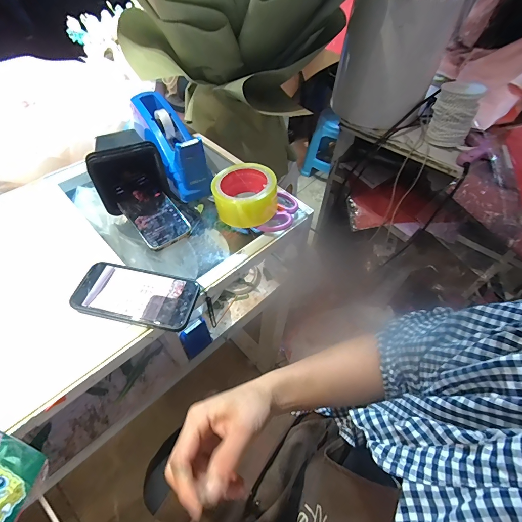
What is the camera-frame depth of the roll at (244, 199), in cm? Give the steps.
Edges: (211, 191), (277, 191)
Physical size across the view ≈ 10.9 cm
Size in pixels = 277 - 211 = 66 px
Focal length ≈ 300 px
Depth = focal length × physical size / size in pixels = 300 × 10.9 / 66 = 49.5 cm
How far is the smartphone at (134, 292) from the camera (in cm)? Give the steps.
Edges: (78, 284), (194, 309)
Physical size across the view ≈ 15.9 cm
Size in pixels = √((194 - 78)² + (309 - 284)²) = 119 px
Depth = focal length × physical size / size in pixels = 300 × 15.9 / 119 = 40.1 cm
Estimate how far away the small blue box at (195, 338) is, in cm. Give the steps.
Edges: (183, 349), (208, 328)
Physical size across the view ≈ 5.5 cm
Size in pixels = √((208 - 183)² + (349 - 328)²) = 33 px
Depth = focal length × physical size / size in pixels = 300 × 5.5 / 33 = 50.0 cm
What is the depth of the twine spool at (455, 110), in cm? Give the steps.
Edges: (466, 82), (440, 147)
Physical size across the view ≈ 16.0 cm
Size in pixels = √((466 - 440)² + (147 - 82)²) = 70 px
Depth = focal length × physical size / size in pixels = 300 × 16.0 / 70 = 68.6 cm
